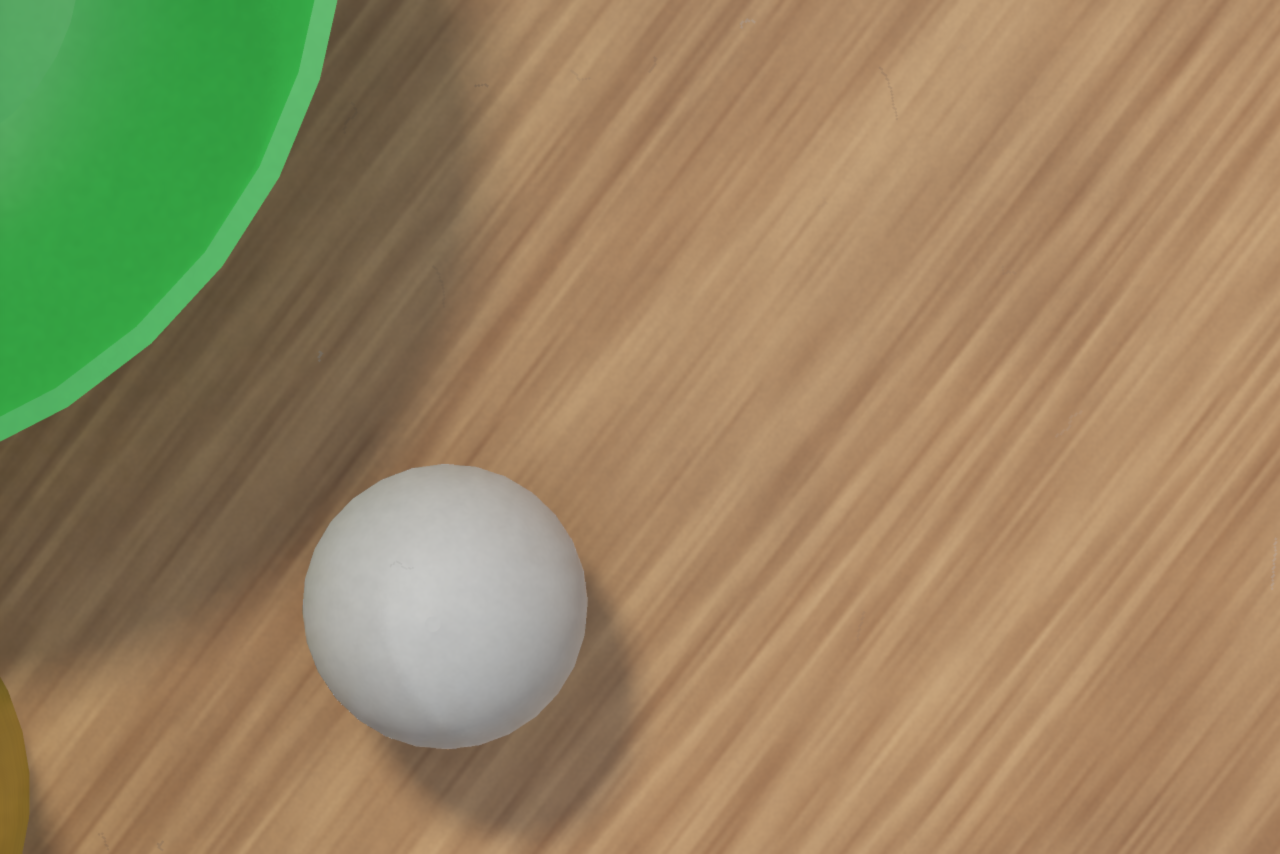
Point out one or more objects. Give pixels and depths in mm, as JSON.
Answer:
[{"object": "ball", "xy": [445, 606], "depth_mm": 307}]

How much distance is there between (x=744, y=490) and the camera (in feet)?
1.147

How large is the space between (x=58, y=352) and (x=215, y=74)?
4.9 cm

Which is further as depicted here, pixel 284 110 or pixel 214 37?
pixel 214 37

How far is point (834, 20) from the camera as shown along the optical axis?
0.347 m

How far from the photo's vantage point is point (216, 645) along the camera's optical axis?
1.150 feet

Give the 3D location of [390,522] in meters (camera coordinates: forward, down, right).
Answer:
(0.313, 0.014, -0.036)

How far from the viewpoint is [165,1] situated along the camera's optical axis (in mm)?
338

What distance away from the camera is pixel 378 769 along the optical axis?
0.351m

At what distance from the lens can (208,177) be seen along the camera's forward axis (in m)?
0.319

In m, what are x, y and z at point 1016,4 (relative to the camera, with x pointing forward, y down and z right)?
(0.347, -0.067, 0.060)

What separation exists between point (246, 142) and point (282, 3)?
0.070ft

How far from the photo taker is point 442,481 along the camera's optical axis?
1.047 ft

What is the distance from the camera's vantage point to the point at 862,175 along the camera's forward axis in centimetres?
34.8

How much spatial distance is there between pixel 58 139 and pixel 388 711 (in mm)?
106

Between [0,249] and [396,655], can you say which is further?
[0,249]

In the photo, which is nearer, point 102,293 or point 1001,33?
point 102,293

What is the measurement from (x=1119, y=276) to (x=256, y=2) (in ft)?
0.464
